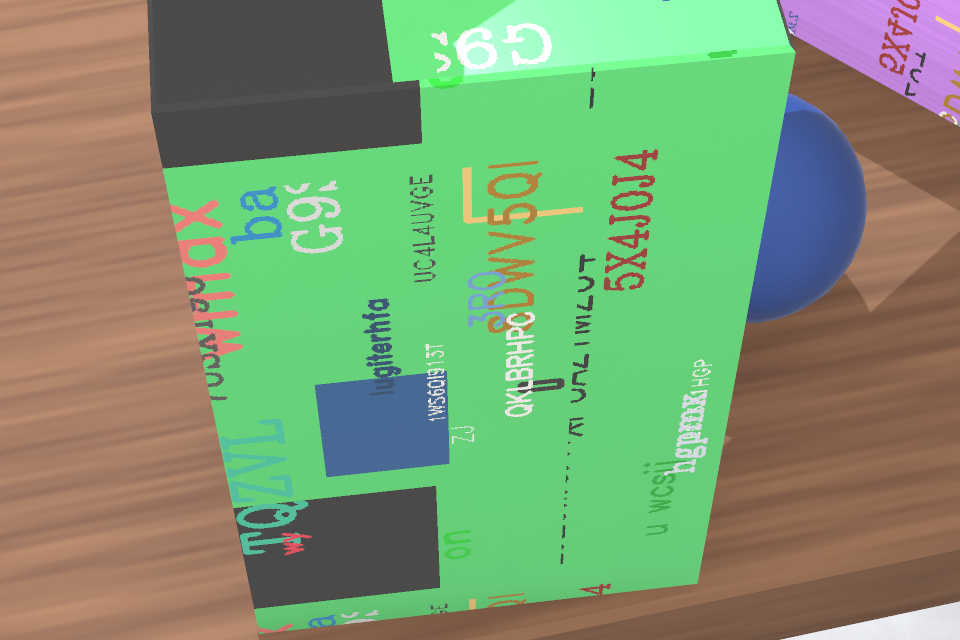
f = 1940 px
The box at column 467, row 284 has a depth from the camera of 12.3 inches.
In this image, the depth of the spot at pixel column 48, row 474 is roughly 16.7 inches.
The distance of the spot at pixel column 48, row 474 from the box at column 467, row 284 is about 5.9 inches.
